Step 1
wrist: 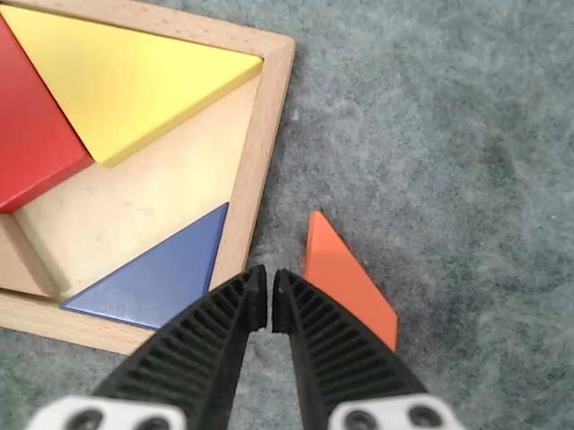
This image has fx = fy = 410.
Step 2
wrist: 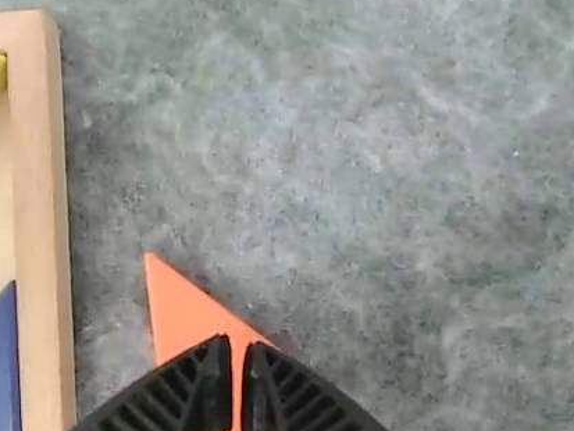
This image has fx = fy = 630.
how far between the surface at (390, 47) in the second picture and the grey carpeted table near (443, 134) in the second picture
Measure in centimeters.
2.5
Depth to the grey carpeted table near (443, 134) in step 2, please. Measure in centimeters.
15.7
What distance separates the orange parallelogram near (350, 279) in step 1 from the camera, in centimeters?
14.3
